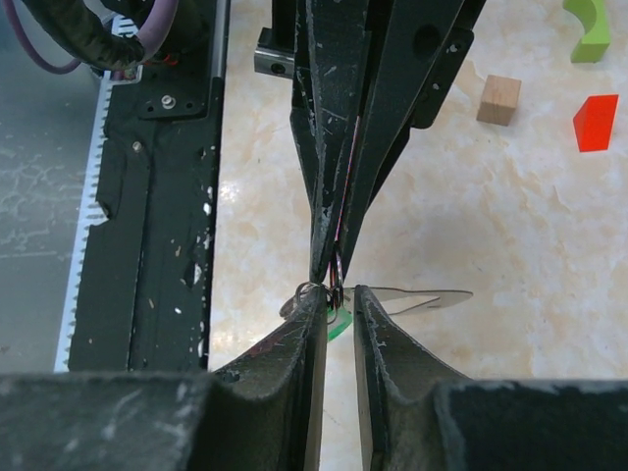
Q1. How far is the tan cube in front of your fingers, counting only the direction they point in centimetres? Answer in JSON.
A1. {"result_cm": 25.6}

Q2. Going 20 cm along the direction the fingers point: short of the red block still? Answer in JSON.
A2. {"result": true}

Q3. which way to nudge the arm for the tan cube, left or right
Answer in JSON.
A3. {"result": "right"}

